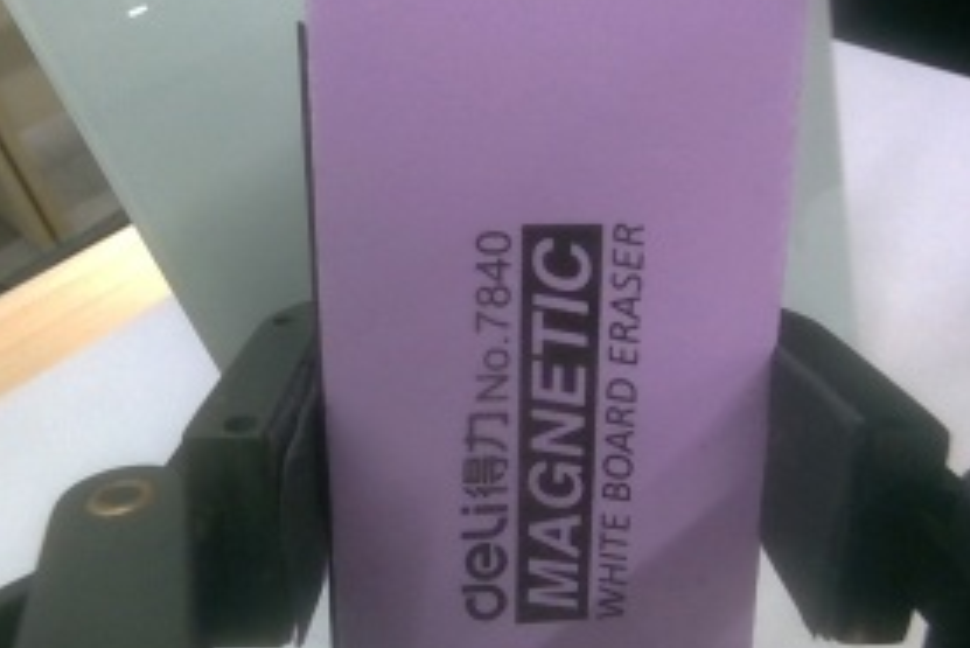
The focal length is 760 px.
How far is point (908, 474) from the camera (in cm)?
6.9
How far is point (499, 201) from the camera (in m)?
0.078
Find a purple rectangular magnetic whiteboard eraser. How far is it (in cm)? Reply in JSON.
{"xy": [558, 36], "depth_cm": 7.5}
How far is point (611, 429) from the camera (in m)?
0.083
